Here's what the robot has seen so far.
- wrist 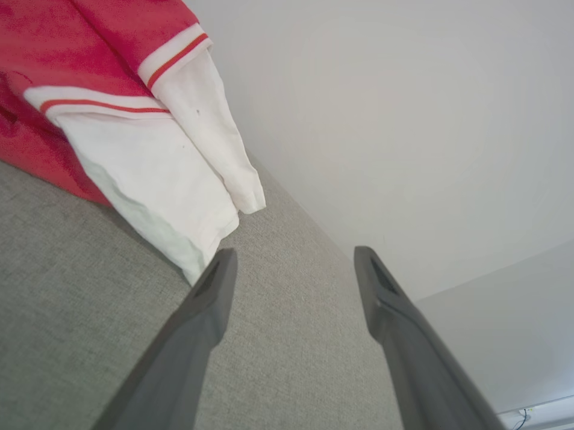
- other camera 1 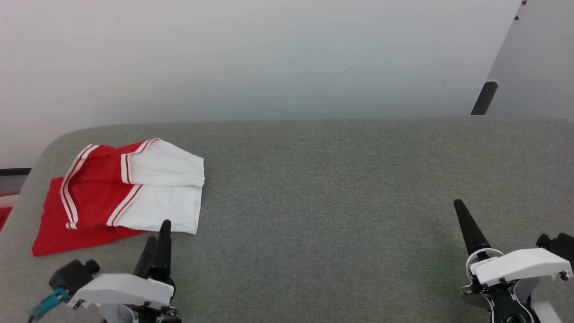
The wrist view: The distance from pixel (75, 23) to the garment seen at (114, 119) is 7cm.
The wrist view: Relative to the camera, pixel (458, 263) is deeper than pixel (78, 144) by 57cm.
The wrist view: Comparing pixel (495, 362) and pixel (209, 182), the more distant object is pixel (495, 362).
